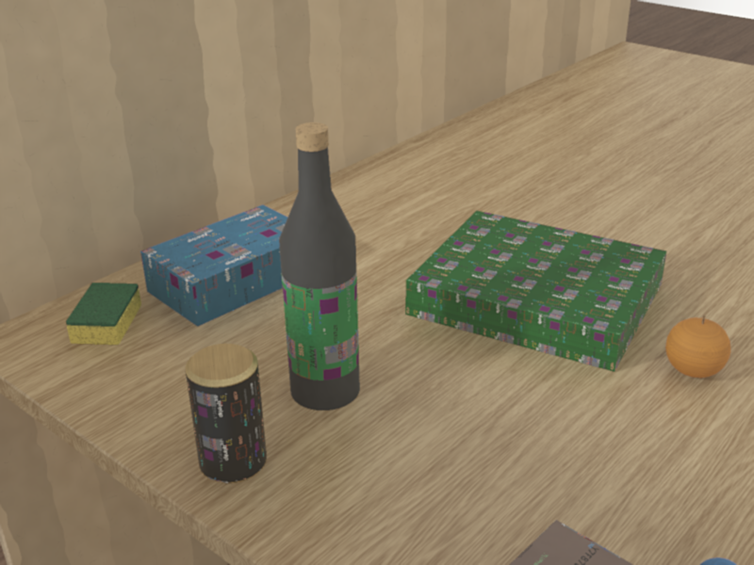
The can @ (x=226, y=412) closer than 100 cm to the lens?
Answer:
yes
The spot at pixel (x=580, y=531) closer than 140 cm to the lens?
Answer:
yes
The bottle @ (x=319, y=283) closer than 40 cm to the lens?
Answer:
no
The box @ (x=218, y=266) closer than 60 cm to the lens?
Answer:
no
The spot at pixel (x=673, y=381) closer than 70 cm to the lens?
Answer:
no
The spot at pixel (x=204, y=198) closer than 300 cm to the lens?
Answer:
yes
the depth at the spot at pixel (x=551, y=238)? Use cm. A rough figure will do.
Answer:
119 cm
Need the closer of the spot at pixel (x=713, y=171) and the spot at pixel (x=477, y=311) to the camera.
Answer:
the spot at pixel (x=477, y=311)
